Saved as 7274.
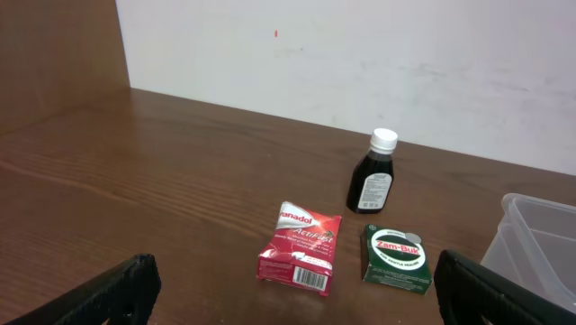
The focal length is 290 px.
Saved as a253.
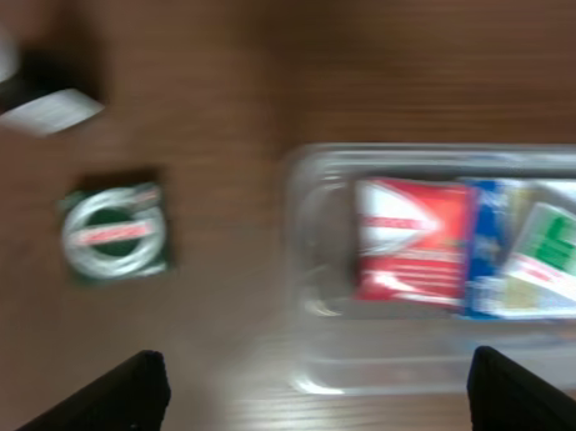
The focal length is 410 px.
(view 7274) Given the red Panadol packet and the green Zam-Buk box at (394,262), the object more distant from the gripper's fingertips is the green Zam-Buk box.
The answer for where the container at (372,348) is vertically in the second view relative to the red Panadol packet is down.
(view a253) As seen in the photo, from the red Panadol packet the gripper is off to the left.
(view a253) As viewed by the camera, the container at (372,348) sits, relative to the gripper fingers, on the right.
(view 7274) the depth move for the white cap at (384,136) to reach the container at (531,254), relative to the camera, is closer
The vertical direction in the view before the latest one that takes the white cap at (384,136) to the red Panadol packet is down.
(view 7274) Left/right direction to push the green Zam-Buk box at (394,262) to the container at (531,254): right.
